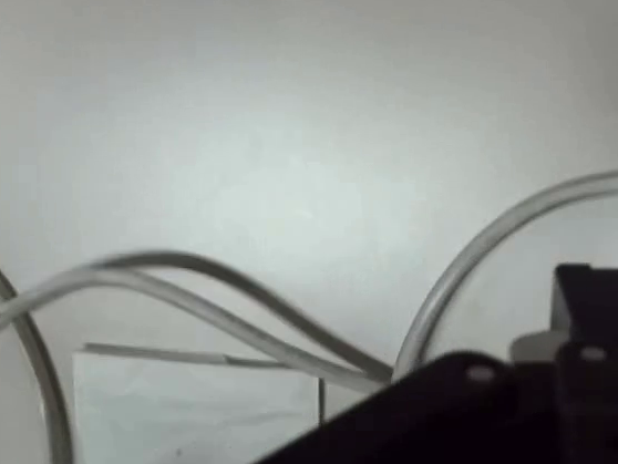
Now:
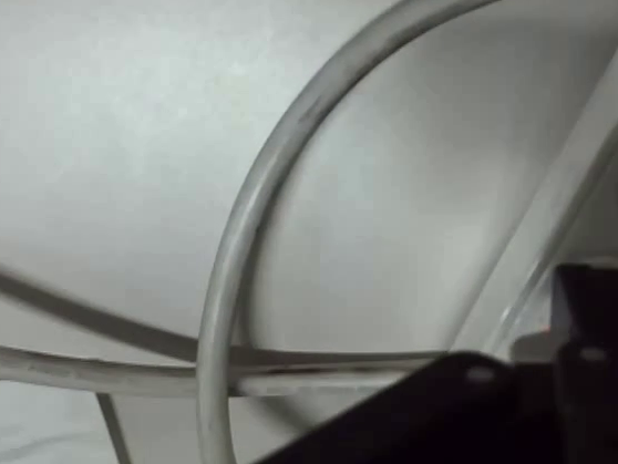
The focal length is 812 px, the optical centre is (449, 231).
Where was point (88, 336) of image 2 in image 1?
[328, 354]
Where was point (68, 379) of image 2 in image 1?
[315, 368]
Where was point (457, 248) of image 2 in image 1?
hidden
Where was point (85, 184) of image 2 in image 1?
[352, 257]
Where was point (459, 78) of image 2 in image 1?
[581, 231]
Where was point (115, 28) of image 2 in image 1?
[395, 173]
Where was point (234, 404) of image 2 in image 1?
hidden
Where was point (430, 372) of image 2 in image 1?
on the gripper
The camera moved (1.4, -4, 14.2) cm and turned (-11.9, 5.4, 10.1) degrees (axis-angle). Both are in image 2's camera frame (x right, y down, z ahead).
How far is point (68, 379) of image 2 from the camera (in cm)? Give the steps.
In image 1: (315, 368)
Lens distortion: small
Without the rotation = (315, 368) rotated by (11.9, -5.4, -10.1) degrees = (249, 228)
Disparity in x = 249 - 68 = 181 px
Pixels from centre = 249 - 449 = -200 px
Depth = (focal length * move right - pixels from centre * move ahead) / disparity = (812 * 1.4 - (-200) * 14.2) / 181 = (1136.8 - (-2840)) / 181 = 3976.8 / 181 = 22.0 cm
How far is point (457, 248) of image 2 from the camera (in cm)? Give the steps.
In image 1: hidden, so can't triangulate
Depth: about 22.0 cm
